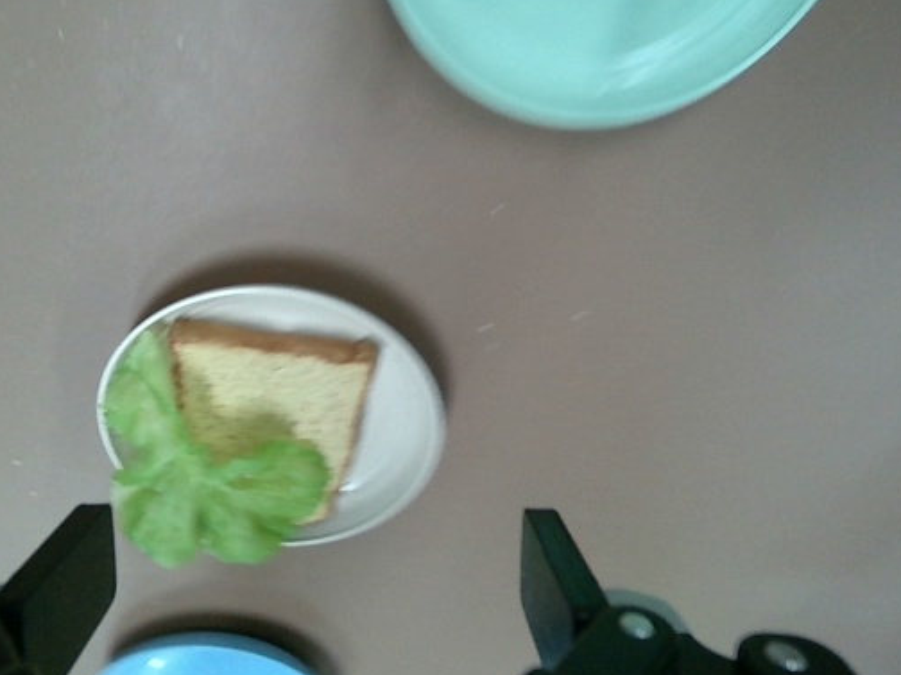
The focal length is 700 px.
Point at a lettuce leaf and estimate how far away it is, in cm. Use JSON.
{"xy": [185, 502], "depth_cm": 41.2}
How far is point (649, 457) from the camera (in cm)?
45.5
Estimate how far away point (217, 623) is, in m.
0.552
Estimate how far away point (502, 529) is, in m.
0.492
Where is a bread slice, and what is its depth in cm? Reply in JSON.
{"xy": [298, 385], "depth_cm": 40.0}
